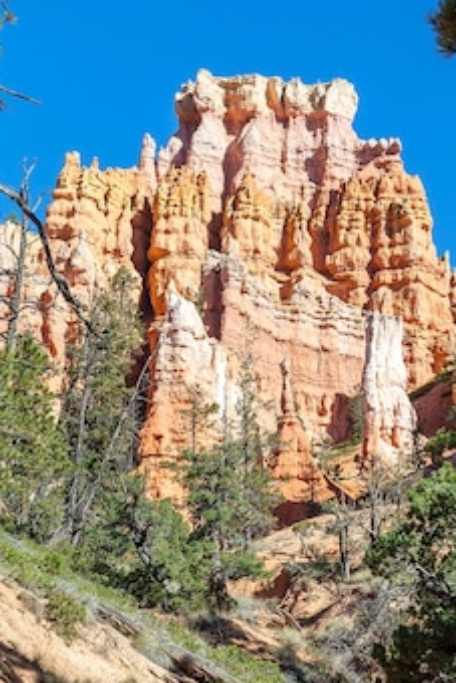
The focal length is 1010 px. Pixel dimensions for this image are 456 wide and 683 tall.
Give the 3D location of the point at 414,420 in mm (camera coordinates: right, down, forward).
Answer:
(11374, 4763, 62042)

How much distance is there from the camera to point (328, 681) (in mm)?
26055

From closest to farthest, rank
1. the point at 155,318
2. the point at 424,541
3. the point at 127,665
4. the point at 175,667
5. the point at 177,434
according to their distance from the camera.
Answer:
the point at 424,541, the point at 127,665, the point at 175,667, the point at 177,434, the point at 155,318

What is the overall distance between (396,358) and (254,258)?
713 inches

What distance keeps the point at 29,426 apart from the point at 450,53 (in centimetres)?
1796

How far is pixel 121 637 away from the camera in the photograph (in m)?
17.9

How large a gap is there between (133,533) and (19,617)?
14580 mm

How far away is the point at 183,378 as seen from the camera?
198ft

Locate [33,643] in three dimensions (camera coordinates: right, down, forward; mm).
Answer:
(-2590, 3987, 13900)

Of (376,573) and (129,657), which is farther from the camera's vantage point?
(129,657)

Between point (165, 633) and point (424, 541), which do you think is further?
point (165, 633)

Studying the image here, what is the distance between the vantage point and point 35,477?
79.9 ft

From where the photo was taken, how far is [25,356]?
24.7 m

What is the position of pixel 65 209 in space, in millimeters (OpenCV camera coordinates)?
(-12889, -10415, 79011)

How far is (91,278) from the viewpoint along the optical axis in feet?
235

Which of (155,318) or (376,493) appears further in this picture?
(155,318)

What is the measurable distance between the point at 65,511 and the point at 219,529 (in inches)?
305

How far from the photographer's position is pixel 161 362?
60.9 meters

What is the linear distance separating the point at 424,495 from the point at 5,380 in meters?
14.8

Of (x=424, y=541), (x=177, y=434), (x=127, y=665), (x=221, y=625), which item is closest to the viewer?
(x=424, y=541)

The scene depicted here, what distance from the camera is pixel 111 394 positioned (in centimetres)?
4609

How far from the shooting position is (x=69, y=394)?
4142 centimetres

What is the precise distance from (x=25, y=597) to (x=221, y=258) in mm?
61216
